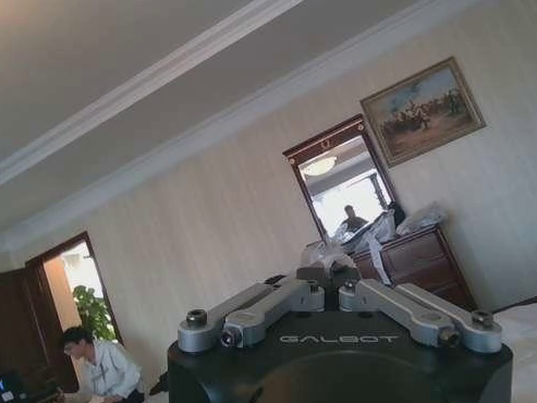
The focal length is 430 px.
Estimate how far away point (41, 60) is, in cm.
248.3
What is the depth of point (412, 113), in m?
3.457
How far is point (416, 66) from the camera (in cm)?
346.4
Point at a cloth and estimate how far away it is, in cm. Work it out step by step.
Location: (116, 374)
Endpoints: (94, 341), (104, 396)
Apparent size = √((104 - 94)² + (396 - 341)²) = 56 px
Real size ≈ 44.8 cm
Depth = focal length · real size / apparent size = 430 · 44.8 / 56 = 344.0 cm
